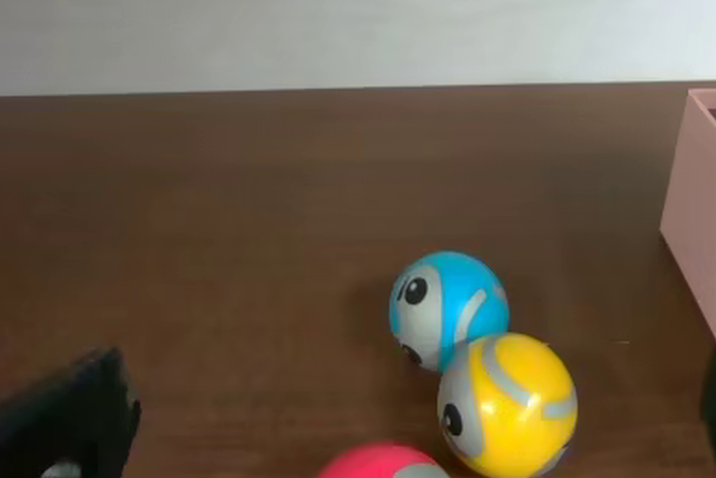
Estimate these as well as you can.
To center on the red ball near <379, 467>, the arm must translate left.
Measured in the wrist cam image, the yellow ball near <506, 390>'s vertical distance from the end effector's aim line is 10.9 cm down.
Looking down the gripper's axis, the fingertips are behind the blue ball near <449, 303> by 14.9 cm.
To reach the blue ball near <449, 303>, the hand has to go right.
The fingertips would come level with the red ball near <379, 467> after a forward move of 6.7 cm.
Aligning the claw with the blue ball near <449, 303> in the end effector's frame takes 1.2 cm right and 10.7 cm down.
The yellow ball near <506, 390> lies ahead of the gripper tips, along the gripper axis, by 9.9 cm.
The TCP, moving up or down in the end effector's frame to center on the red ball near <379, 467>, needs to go 11.1 cm down.
